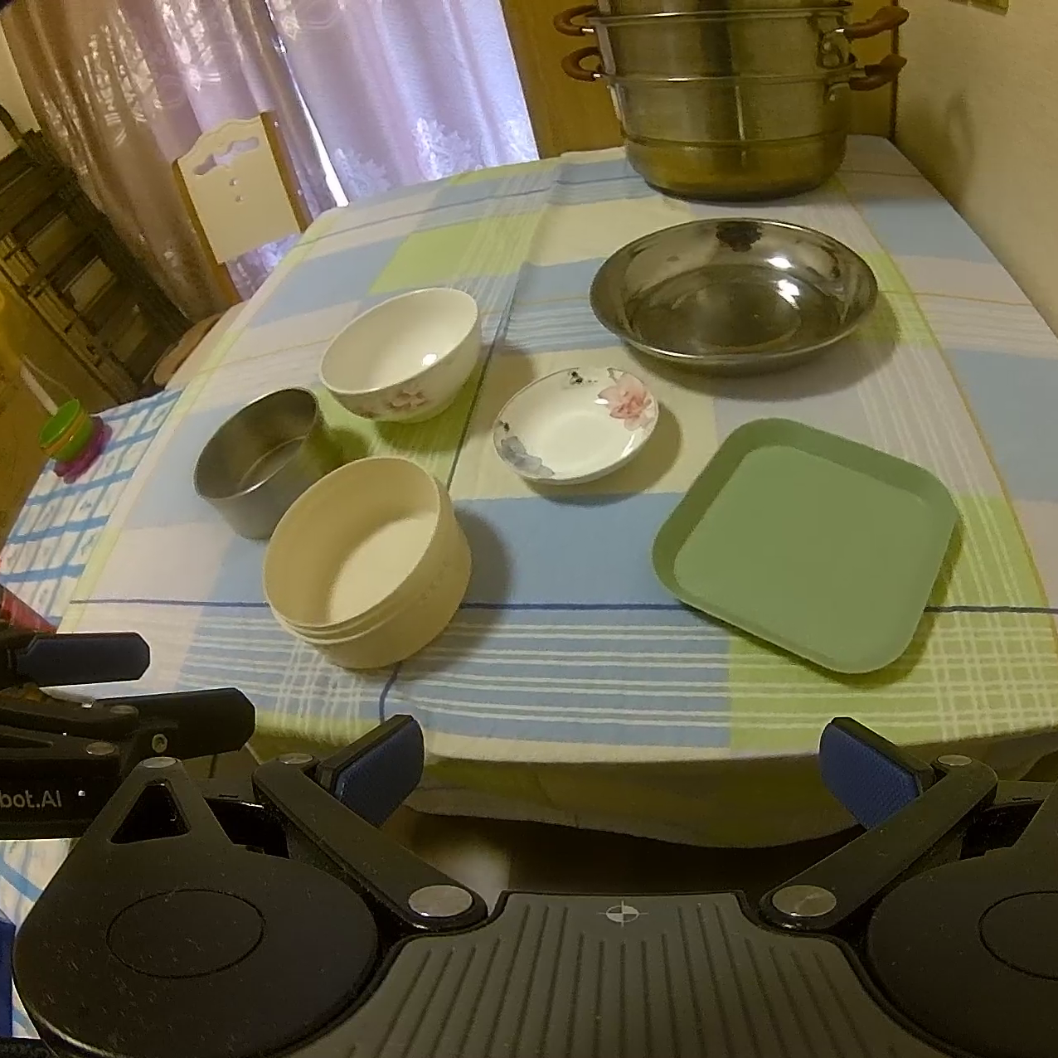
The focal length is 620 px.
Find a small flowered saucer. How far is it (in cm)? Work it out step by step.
Pixel: (575, 425)
Opposite edges: (504, 462), (647, 388)
Apparent size = √((647 − 504)² + (462 − 388)²) = 161 px
Real size ≈ 10.2 cm
Depth = focal length × real size ÷ apparent size = 620 × 10.2 ÷ 161 = 39.3 cm
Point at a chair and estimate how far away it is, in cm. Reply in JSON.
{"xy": [236, 194], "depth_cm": 119.4}
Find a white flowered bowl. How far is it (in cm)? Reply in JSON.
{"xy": [402, 353], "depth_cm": 44.2}
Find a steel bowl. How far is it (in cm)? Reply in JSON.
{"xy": [259, 461], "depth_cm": 44.4}
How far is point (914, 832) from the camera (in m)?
0.067
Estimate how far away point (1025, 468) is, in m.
0.324
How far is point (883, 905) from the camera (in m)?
0.053
